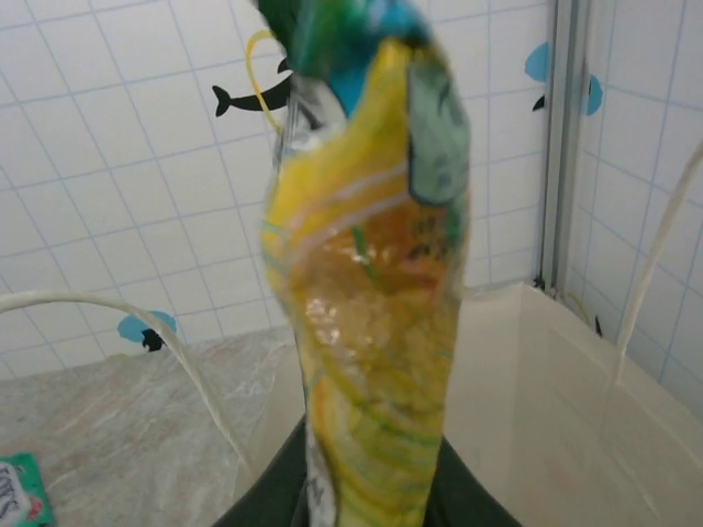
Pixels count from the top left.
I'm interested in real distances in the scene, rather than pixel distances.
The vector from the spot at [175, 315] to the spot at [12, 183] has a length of 27.0 cm.
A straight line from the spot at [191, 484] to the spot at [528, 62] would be 63.1 cm long.
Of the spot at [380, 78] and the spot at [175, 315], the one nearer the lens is the spot at [380, 78].
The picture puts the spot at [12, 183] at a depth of 54.1 cm.
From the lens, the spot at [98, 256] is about 60.1 cm away.
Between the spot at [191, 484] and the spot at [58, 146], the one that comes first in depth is the spot at [191, 484].
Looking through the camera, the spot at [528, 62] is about 53.6 cm away.
